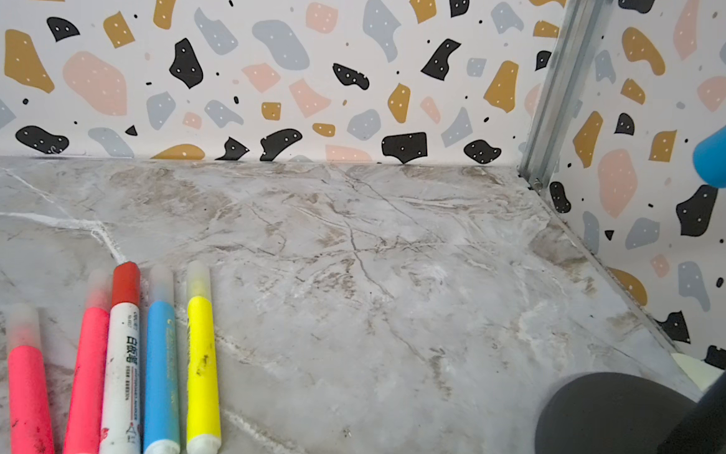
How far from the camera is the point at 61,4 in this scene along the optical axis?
401 mm

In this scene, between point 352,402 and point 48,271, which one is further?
point 48,271

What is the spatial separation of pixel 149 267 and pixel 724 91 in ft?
1.472

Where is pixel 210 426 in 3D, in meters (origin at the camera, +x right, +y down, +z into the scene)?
(-0.074, 0.090, 0.198)

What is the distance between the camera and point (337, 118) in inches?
19.13

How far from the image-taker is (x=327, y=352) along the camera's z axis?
25.6cm

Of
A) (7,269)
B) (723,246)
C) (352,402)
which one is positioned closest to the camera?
(352,402)

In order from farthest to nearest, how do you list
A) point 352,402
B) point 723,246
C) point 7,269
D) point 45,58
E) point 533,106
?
point 533,106, point 45,58, point 723,246, point 7,269, point 352,402

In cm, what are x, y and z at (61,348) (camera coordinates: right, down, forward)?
(-17.7, 6.7, 24.2)

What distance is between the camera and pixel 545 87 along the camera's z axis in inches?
19.47

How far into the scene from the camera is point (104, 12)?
1.341 ft

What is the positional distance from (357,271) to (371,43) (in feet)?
0.821

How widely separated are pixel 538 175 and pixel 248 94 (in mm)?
358

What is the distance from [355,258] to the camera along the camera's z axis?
0.334m

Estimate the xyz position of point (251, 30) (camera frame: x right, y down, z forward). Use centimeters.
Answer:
(-11.2, -18.3, 43.2)

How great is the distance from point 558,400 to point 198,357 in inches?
7.91

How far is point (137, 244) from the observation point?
1.065ft

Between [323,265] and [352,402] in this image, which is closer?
[352,402]

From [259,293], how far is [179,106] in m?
0.263

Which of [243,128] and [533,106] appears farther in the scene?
[533,106]

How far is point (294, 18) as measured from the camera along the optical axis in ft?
1.418

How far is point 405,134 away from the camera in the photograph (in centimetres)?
50.6

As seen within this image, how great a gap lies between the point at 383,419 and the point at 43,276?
249 millimetres
